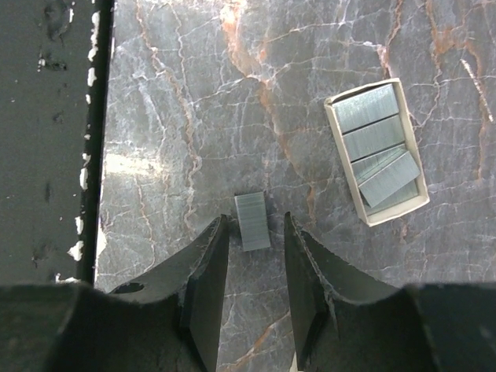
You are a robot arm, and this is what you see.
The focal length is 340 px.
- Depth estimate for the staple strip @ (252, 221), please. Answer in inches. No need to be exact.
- roughly 6 inches
